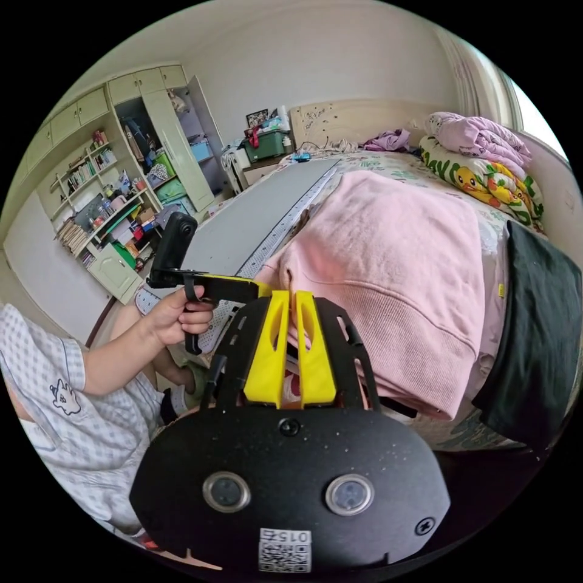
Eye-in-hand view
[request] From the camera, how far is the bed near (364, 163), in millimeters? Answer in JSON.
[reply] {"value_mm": 1385}
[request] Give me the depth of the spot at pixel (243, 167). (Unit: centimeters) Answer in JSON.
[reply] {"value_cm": 269.8}
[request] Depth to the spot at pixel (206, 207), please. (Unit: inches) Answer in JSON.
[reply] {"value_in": 138.7}
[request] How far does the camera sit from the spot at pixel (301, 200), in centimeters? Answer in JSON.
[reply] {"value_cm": 96.7}
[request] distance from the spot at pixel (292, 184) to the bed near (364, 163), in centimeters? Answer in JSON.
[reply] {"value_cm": 92.9}
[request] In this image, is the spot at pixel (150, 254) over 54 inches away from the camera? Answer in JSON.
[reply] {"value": true}
